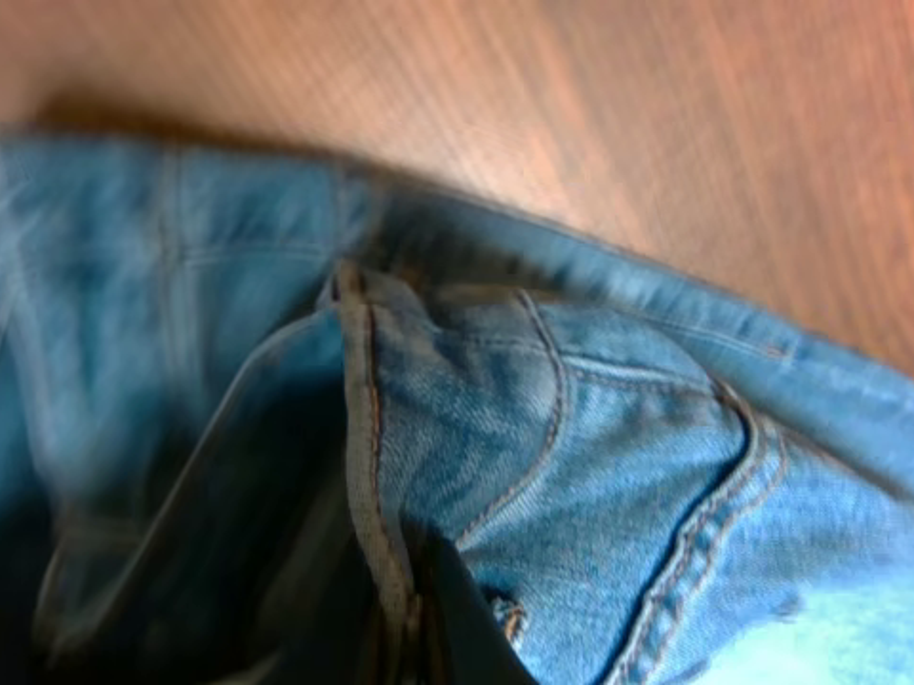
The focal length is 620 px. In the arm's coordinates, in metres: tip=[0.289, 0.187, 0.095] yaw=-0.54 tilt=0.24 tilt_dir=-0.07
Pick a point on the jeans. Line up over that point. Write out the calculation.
Jeans: pixel (298, 358)
Where the gripper would land: (330, 340)
Error right in the picture ≈ -0.011 m
Error up in the picture ≈ 0.004 m
Picture right, in the arm's axes = (cos(yaw), sin(yaw)) = (cos(-0.54), sin(-0.54)) = (0.858, -0.514)
Picture up, in the arm's axes = (-sin(yaw), cos(yaw)) = (0.514, 0.858)
Move = error right × picture right + error up × picture up = -0.011 × (0.858, -0.514) + 0.004 × (0.514, 0.858) = (-0.007, 0.009) m
New position = tip + move = (0.289, 0.187) + (-0.007, 0.009) = (0.282, 0.196) m
Length of the move = √((-0.007)² + 0.009²) = 0.011 m
Lined up to begin with (within 0.02 m)? 0.011 < 0.02, so yes
